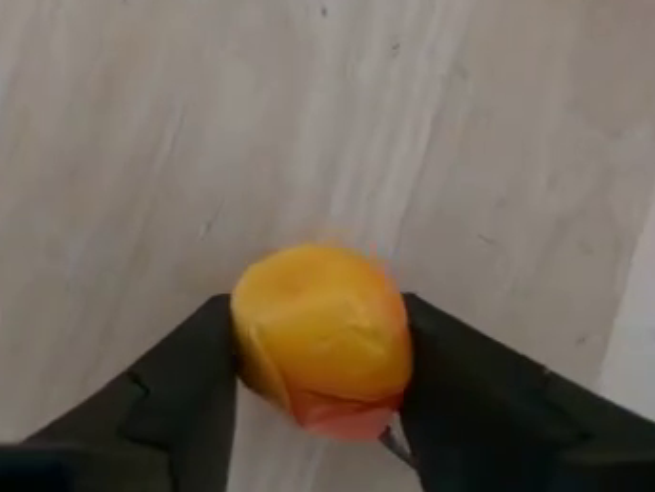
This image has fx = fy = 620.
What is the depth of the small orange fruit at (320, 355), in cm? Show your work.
Real span ≈ 2.8 cm
Opposite edges: (320, 245), (320, 433)
Span in pixels = 433 - 245 = 188 px
Distance = focal length · real span / span in pixels = 620 · 2.8 / 188 = 9.2 cm
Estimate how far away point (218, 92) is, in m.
0.118
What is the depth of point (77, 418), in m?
0.063
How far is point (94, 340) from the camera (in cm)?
11.4
